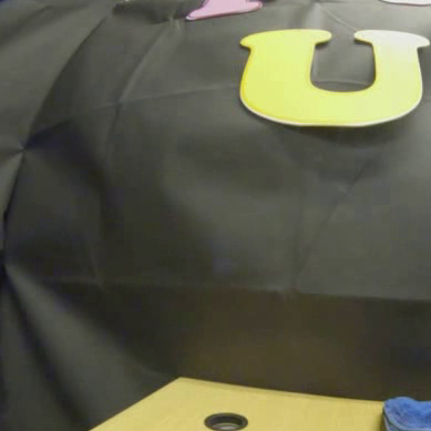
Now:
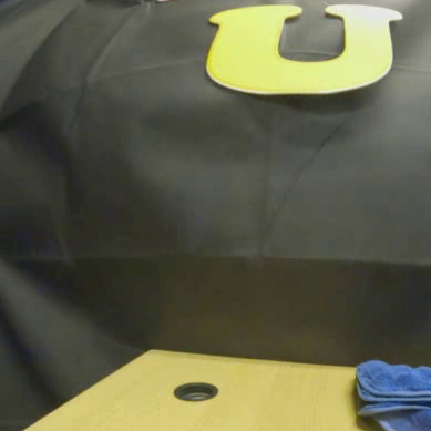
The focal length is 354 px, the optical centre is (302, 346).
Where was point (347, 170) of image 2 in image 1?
[379, 205]
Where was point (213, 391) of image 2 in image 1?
[243, 422]
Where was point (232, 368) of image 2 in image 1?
[262, 399]
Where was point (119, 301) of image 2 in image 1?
[150, 328]
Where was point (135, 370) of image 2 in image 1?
[166, 398]
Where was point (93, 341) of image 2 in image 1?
[123, 366]
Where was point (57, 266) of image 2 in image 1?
[89, 289]
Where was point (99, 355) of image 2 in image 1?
[129, 380]
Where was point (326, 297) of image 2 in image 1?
[356, 332]
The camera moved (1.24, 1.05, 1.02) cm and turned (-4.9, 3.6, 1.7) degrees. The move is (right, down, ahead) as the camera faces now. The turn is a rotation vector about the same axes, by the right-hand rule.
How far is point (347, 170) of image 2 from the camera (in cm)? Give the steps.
In image 1: (379, 205)
Lens distortion: too large to triangulate
Estimated depth ≈ 46.1 cm
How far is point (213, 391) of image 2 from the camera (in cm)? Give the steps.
In image 1: (243, 422)
Lens distortion: too large to triangulate
Estimated depth ≈ 44.7 cm
